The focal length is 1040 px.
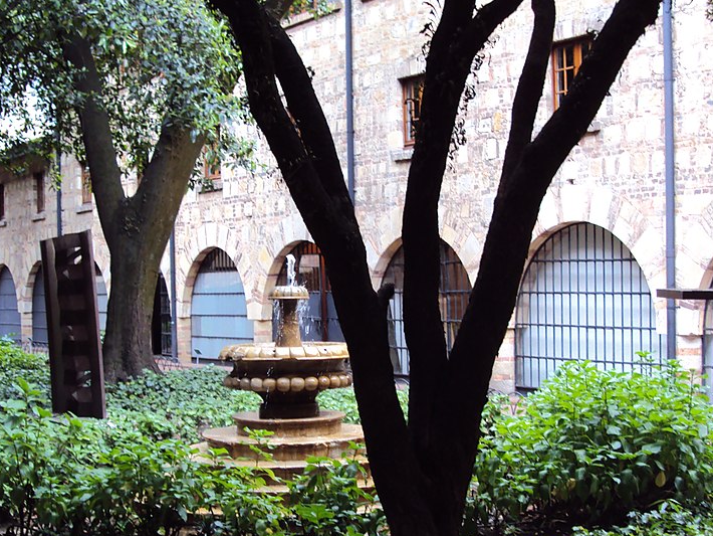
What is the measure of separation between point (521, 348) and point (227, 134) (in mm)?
5538

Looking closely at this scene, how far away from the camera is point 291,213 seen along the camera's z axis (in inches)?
782

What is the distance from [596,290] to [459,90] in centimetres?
1156

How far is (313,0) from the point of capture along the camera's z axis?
1895 centimetres

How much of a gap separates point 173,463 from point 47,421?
4.30 ft

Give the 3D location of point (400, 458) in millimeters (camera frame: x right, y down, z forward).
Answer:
(170, 739, 4014)

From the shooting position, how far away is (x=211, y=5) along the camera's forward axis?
4233mm

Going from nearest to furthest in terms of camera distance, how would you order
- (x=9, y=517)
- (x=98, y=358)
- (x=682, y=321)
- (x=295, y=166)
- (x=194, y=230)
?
1. (x=295, y=166)
2. (x=9, y=517)
3. (x=98, y=358)
4. (x=682, y=321)
5. (x=194, y=230)

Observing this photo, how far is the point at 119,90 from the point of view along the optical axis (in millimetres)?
14676

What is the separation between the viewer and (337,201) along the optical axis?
13.5 feet

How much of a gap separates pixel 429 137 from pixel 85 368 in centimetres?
751

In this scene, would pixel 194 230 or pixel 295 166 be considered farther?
pixel 194 230

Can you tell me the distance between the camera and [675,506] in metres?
7.11

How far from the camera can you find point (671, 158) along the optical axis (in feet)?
45.3

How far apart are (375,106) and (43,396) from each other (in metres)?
8.29

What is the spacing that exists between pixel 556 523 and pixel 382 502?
357 centimetres

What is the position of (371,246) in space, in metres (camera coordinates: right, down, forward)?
(0.25, -0.36, 18.01)

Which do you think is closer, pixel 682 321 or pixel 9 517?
pixel 9 517

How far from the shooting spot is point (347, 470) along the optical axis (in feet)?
22.4

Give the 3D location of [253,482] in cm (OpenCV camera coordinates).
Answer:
(-68, 140, 675)

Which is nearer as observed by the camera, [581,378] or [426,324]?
[426,324]

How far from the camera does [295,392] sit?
833 centimetres

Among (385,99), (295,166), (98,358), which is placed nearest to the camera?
(295,166)
